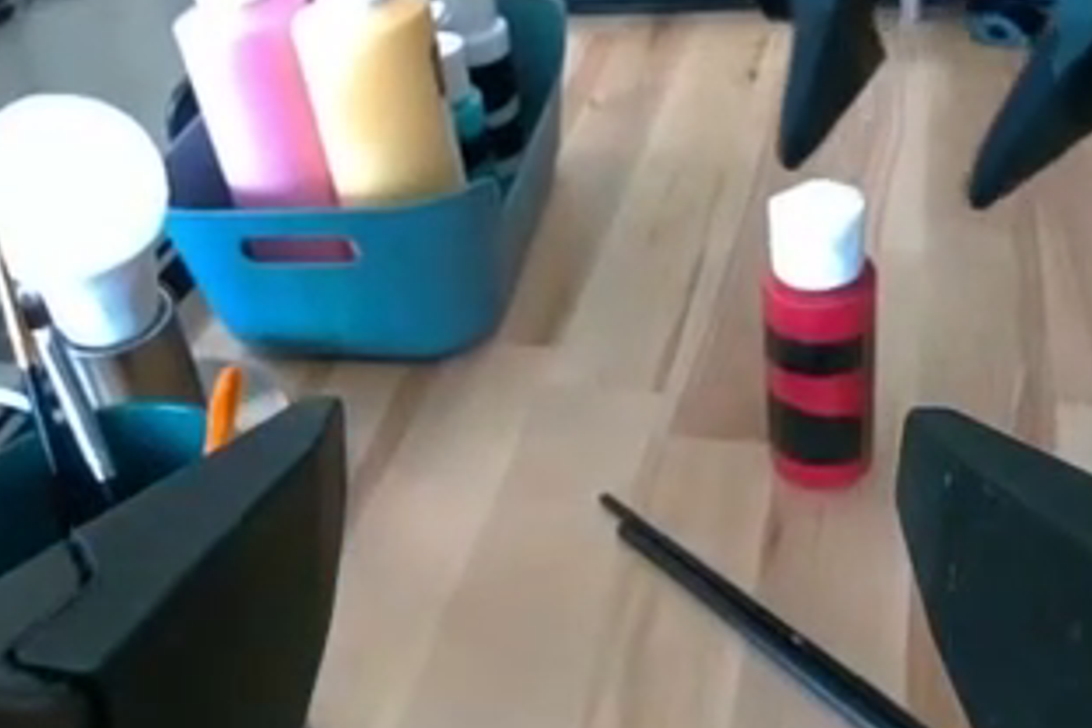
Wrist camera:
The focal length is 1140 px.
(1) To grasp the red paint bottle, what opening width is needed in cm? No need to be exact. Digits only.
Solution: 3
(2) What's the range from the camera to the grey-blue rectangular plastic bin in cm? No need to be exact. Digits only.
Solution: 43
